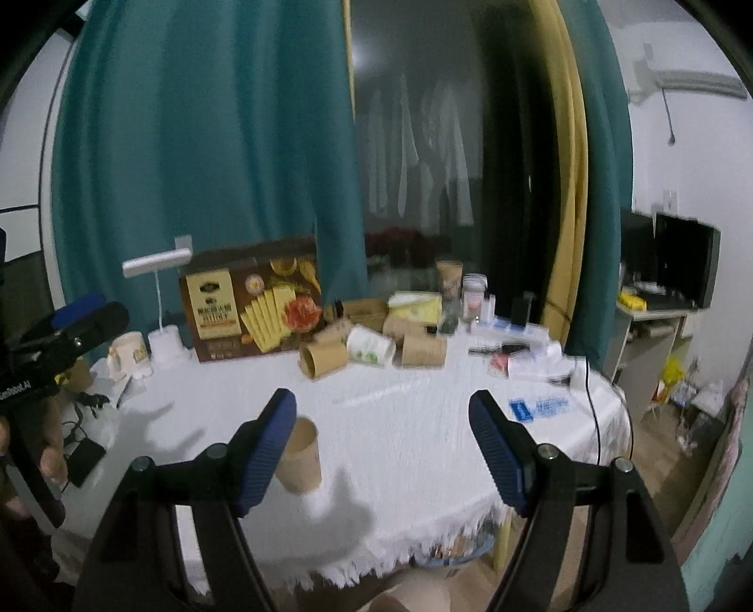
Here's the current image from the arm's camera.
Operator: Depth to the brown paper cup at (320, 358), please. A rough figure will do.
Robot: 53 centimetres
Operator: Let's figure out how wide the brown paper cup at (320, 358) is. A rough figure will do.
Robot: 6 centimetres
